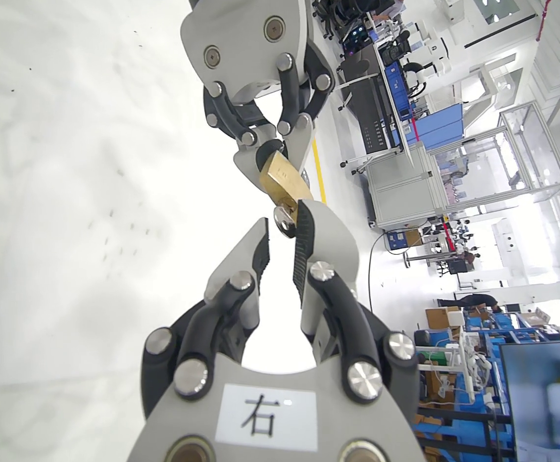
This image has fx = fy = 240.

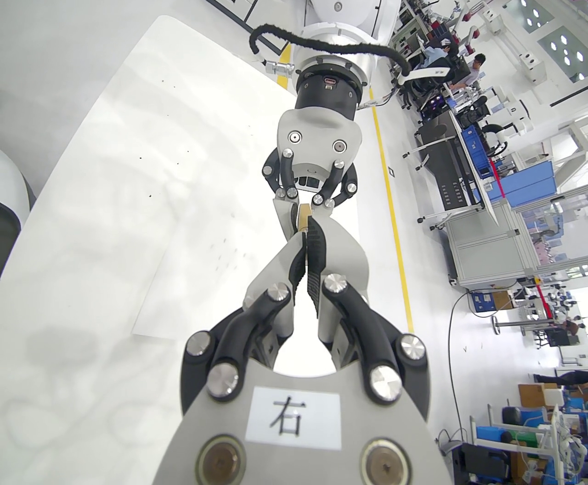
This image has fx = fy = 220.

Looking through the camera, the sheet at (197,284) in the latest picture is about 32.4 cm away.
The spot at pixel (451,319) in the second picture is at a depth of 231.3 cm.
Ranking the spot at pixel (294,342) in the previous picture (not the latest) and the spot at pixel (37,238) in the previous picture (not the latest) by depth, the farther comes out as the spot at pixel (294,342) in the previous picture (not the latest).
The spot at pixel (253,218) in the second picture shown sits 41.6 cm from the camera.
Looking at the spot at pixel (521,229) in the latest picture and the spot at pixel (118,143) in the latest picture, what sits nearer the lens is the spot at pixel (118,143) in the latest picture.
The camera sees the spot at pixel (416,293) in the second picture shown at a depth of 206.0 cm.
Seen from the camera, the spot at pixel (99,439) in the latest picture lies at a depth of 20.8 cm.
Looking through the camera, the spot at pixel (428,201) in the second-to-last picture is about 266.9 cm away.
